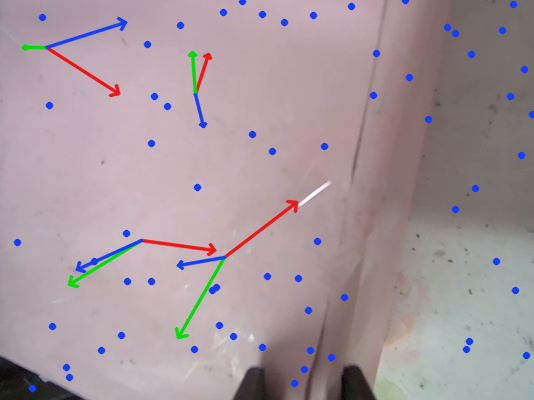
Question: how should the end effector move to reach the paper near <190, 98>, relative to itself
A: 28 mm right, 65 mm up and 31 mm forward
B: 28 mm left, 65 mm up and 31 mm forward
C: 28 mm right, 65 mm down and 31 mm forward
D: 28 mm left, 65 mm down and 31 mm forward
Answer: B

